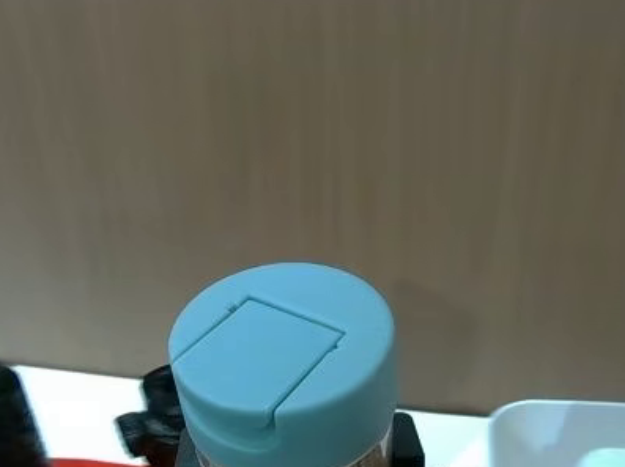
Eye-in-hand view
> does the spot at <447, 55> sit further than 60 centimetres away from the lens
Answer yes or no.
no
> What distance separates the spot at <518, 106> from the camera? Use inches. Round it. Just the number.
15
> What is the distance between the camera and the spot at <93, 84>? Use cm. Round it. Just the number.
44
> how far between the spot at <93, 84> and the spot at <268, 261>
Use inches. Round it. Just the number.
7
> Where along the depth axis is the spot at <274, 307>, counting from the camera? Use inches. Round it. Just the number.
5
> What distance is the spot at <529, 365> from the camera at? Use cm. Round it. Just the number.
47
